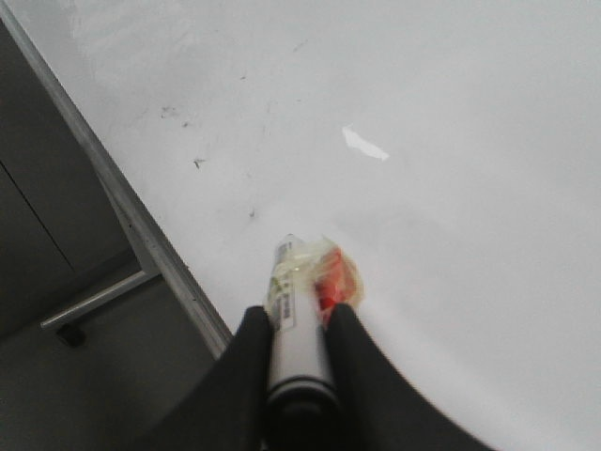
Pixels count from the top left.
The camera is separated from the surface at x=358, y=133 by 252 mm.
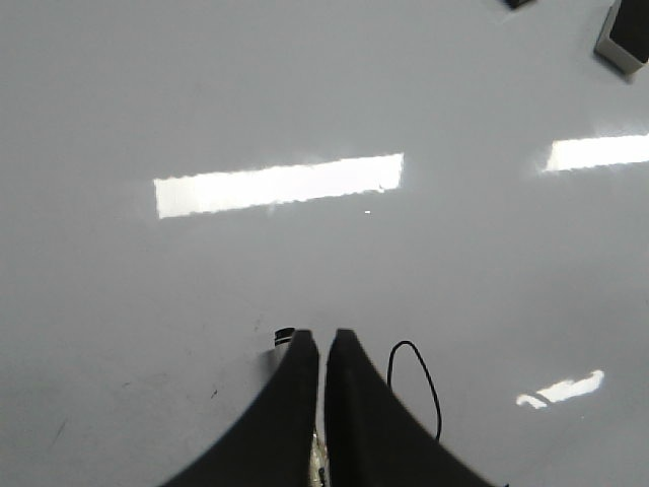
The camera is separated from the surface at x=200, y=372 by 296 mm.
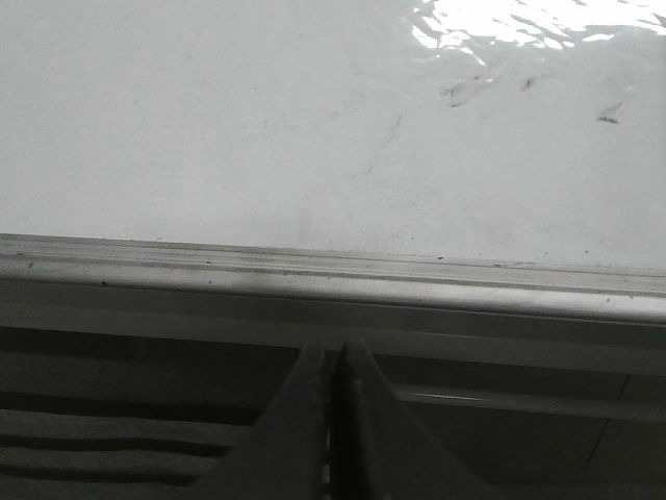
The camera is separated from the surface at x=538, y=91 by 209 mm.
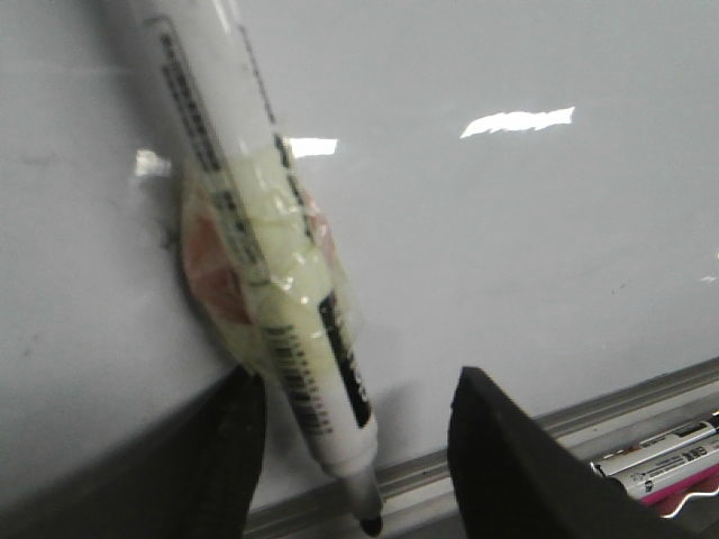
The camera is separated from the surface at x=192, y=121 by 85 mm.
